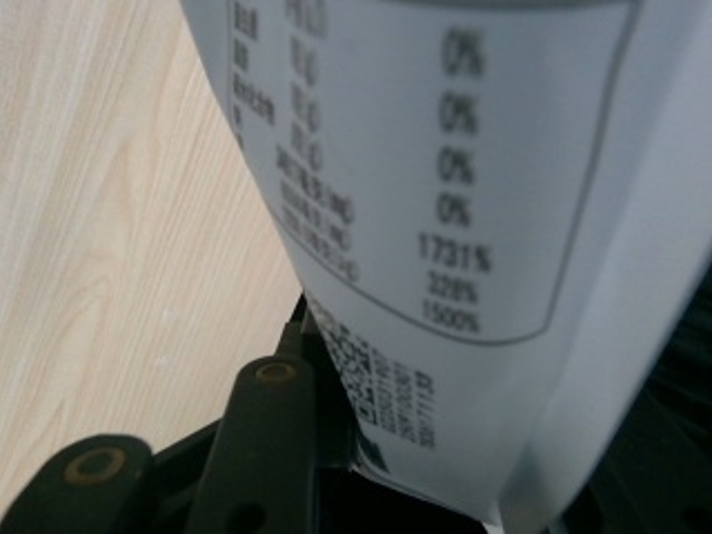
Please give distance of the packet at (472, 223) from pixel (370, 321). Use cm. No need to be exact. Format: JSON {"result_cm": 2}
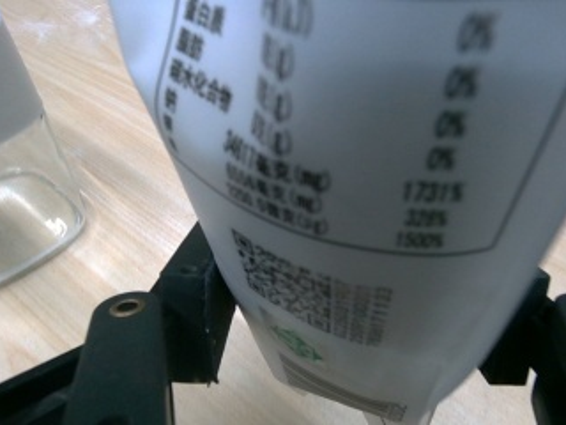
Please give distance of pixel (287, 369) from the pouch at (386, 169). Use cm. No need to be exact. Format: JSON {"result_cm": 6}
